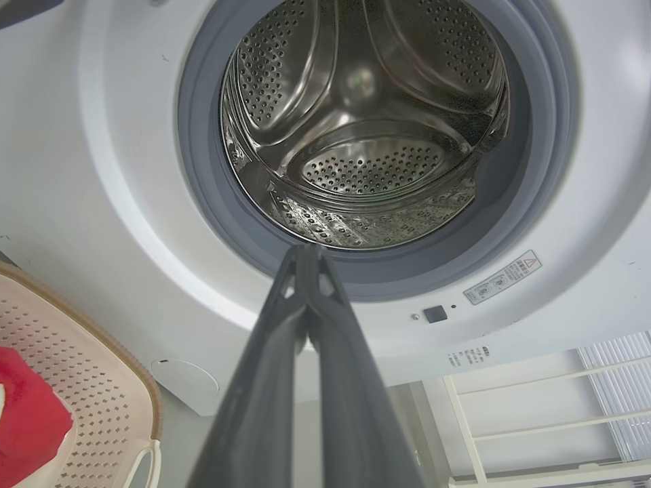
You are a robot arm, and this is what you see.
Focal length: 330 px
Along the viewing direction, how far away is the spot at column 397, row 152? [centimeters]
I'd say 69 centimeters.
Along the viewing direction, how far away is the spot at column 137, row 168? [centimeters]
I'd say 33 centimeters.
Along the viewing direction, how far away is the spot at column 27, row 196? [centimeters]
I'd say 34 centimeters.
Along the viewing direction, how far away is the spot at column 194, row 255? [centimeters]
I'd say 39 centimeters.
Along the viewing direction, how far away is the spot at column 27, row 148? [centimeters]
I'd say 31 centimeters.
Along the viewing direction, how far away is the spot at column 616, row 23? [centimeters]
I'd say 22 centimeters.
